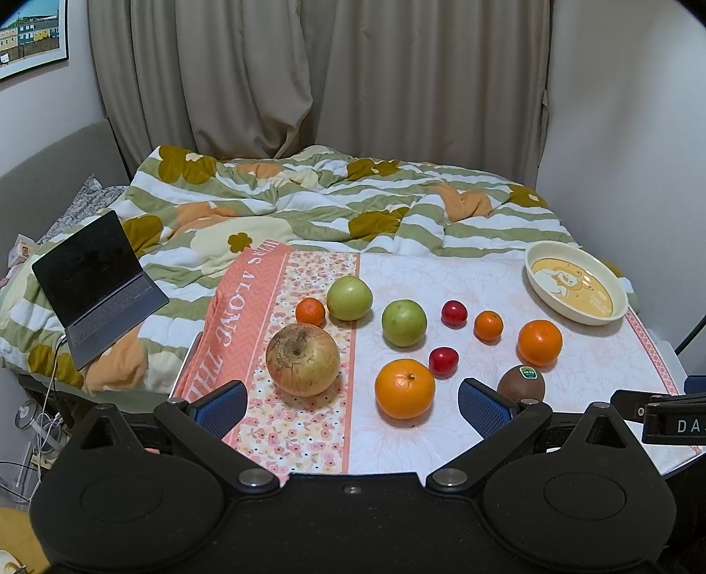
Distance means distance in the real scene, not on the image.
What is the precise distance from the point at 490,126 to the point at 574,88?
0.51 metres

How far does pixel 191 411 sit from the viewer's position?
100 mm

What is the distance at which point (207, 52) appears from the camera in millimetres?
983

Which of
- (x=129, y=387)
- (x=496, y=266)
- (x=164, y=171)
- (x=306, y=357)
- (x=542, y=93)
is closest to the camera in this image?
(x=306, y=357)

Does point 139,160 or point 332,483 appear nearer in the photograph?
point 332,483

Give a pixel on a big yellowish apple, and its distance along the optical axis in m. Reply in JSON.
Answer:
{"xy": [302, 360], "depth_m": 0.293}

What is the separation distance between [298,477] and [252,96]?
59.63 inches

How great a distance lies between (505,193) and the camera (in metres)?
1.11

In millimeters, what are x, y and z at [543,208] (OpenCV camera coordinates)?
(724, -379, 1062)

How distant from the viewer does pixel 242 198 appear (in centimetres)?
100.5

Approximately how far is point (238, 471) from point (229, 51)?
1526 mm

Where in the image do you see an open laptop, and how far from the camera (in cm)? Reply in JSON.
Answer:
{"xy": [99, 287], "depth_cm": 70.1}

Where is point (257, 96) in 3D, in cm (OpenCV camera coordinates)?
(-40.5, -89.3, 114.7)

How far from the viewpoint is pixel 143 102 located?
3.592 ft

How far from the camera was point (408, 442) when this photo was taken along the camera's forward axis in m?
0.29

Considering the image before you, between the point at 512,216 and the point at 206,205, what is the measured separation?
1.01 metres

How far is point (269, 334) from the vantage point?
0.39 metres

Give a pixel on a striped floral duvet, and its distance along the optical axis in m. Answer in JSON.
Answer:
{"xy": [335, 207], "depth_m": 0.968}

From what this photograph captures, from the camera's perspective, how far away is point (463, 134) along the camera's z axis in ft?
4.48

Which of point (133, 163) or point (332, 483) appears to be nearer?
point (332, 483)
